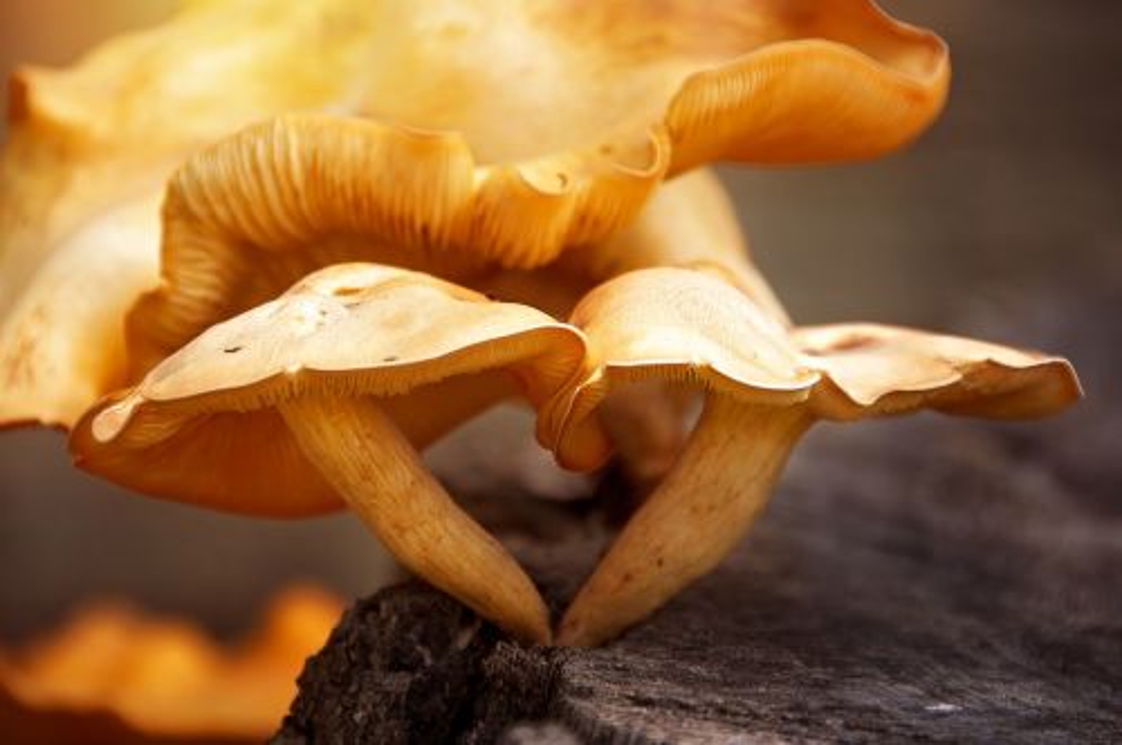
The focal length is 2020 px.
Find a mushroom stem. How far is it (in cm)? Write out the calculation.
Pixel: (414, 510)
Edge pixels: (299, 398), (548, 640)
Apparent span = √((548 - 299)² + (640 - 398)²) = 347 px
Physical span ≈ 4.6 cm
Distance from the camera = focal length × physical span / apparent span = 2020 × 4.6 / 347 = 26.8 cm
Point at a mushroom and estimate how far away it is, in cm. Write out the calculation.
Pixel: (750, 414)
Edge pixels: (562, 463), (1060, 360)
Apparent span = √((1060 - 562)² + (463 - 360)²) = 509 px
Physical span ≈ 6.9 cm
Distance from the camera = focal length × physical span / apparent span = 2020 × 6.9 / 509 = 27.4 cm
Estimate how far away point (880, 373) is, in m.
0.27
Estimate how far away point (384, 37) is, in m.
0.32
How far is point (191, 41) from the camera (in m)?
0.34
